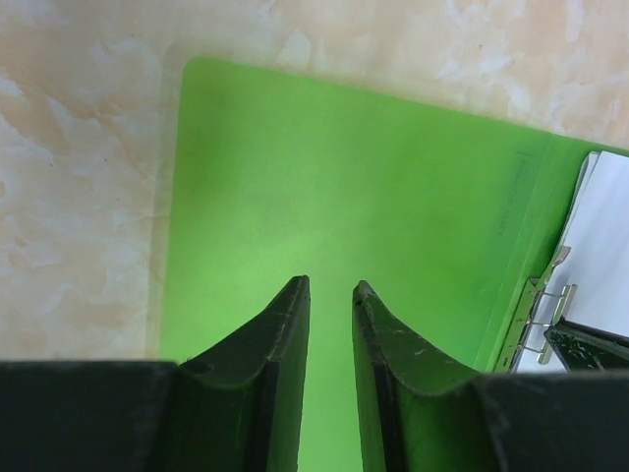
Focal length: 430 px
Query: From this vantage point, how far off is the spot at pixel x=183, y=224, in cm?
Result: 20.5 cm
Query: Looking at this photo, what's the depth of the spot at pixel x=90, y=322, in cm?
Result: 20.6 cm
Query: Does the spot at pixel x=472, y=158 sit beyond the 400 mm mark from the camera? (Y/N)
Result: N
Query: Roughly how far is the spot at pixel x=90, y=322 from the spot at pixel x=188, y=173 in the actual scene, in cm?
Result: 8.6 cm
